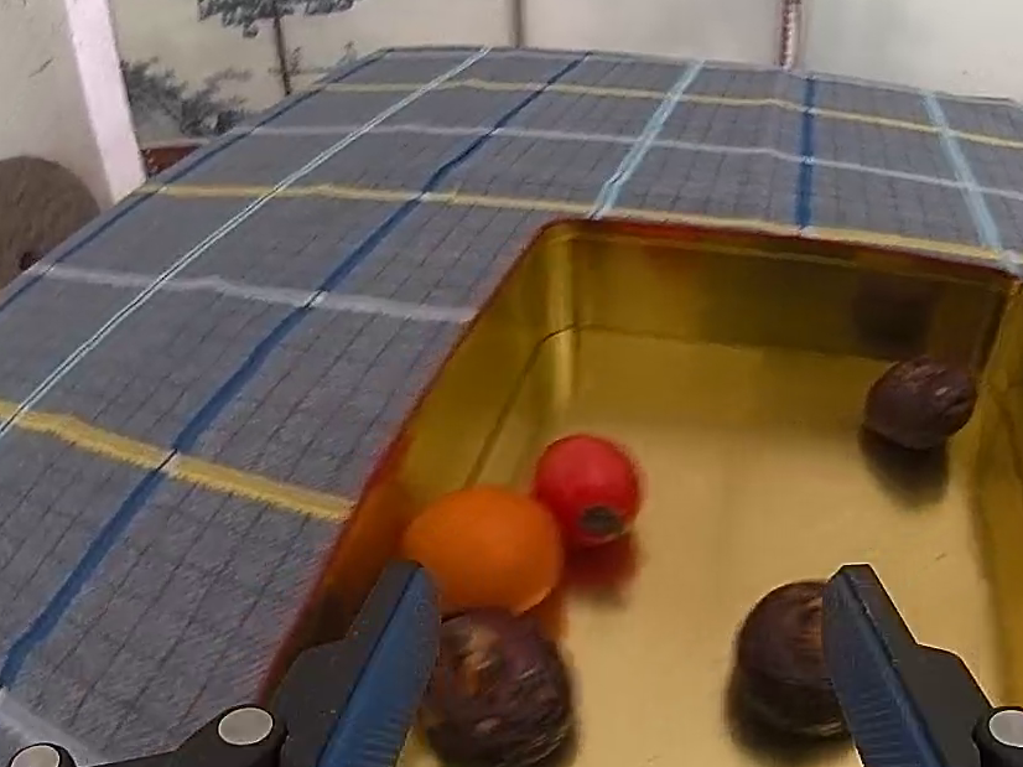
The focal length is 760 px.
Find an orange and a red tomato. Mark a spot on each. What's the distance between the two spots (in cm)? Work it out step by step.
Orange: pixel (488, 545), depth ≈ 17.2 cm
Red tomato: pixel (585, 478), depth ≈ 19.5 cm
Gap in the image plane ≈ 2.5 cm
Depth gap = 19.5 − 17.2 = 2.3 cm
Straight-line distance = √(gap in the image plane² + depth gap²) = √(2.5² + 2.3²) = 3.4 cm
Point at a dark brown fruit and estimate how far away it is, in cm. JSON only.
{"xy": [502, 696], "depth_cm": 14.7}
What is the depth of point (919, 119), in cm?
53.2
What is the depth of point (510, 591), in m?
0.173
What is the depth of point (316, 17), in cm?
120.8
